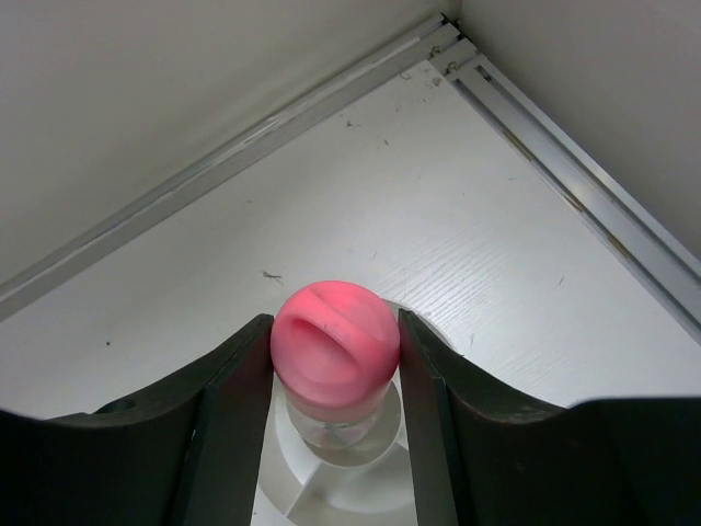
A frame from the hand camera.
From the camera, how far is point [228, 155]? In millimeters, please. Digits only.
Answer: 462
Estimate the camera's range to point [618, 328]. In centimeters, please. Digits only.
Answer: 35.1
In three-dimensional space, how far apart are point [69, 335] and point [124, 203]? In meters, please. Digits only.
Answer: 0.144
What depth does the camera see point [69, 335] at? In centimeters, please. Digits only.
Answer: 41.0
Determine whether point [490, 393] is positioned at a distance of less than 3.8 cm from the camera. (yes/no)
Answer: no
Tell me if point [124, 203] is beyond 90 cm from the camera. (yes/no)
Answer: no
